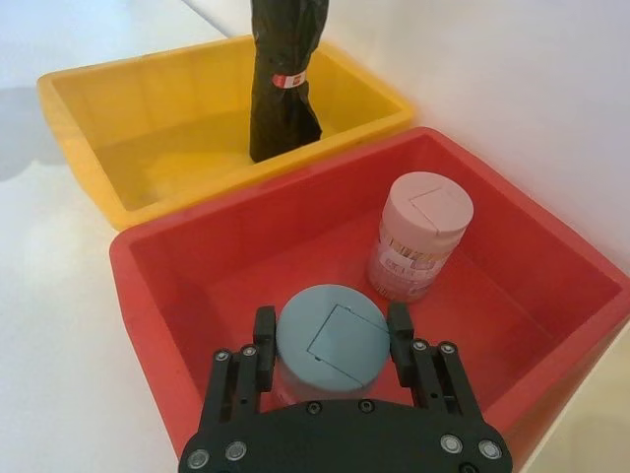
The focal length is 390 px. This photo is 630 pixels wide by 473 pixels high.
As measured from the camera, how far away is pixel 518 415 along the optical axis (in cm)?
16.3

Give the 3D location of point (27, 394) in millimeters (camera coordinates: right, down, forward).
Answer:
(-161, 89, 217)

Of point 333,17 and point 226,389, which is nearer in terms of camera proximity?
point 226,389

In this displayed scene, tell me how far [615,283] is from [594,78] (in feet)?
0.384

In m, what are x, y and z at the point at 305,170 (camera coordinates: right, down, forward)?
(-0.004, -0.043, 0.254)

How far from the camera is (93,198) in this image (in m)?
0.230

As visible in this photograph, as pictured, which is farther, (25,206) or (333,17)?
(333,17)

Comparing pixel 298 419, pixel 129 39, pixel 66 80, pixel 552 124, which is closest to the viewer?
pixel 298 419

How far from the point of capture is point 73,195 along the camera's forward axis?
1.030ft

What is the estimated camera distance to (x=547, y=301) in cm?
25.7

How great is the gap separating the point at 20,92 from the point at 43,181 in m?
0.149

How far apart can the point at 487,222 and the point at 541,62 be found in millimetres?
106

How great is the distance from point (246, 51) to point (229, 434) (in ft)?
1.179

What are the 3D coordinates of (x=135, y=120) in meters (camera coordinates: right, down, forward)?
(-0.162, -0.106, 0.353)

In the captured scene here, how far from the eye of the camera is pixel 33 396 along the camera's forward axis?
217 millimetres

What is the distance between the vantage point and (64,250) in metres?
0.280

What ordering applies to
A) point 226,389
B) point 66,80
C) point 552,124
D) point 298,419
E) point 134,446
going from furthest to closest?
point 66,80, point 552,124, point 134,446, point 226,389, point 298,419

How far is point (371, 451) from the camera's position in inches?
3.91

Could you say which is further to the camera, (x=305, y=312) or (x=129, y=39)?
(x=129, y=39)

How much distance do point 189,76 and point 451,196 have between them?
10.42 inches

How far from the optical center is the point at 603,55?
0.211 meters

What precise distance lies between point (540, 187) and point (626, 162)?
0.055 m

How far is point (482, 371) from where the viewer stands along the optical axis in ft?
0.801
